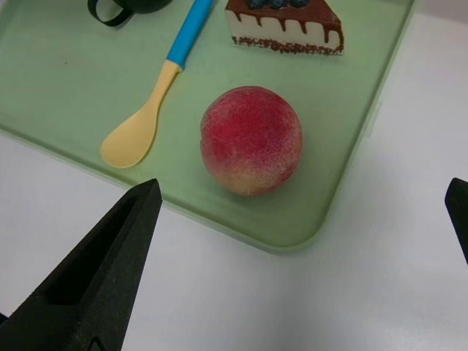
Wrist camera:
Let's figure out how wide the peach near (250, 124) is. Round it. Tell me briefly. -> Just about 7 cm.
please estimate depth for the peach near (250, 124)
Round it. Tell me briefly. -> Roughly 23 cm from the viewpoint.
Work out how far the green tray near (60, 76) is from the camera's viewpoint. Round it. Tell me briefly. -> About 36 cm.
